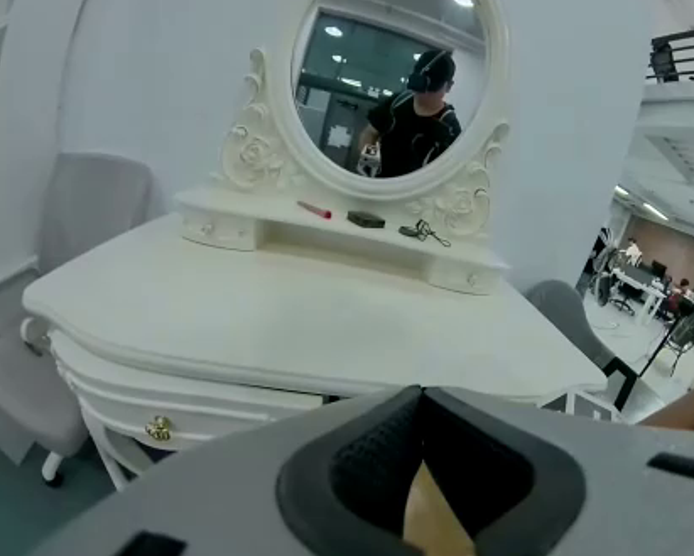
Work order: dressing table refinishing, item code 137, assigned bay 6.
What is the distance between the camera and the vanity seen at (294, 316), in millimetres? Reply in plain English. Somewhere near 388 millimeters.
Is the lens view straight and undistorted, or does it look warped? The view looks warped, as with a wide-angle lens.
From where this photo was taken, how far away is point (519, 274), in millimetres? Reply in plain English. Looks like 664 millimeters.
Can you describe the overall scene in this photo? A white dressing table with carved decoration and a mirror stands against a pale wall, with a few small items on its raised shelf. Grey chairs are on either side, and a person wearing a headset appears in the reflection. An open workspace with desks and people is visible in the background on the right.
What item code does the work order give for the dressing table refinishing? The item code is 137.
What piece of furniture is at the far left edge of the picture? It is a light grey chair.
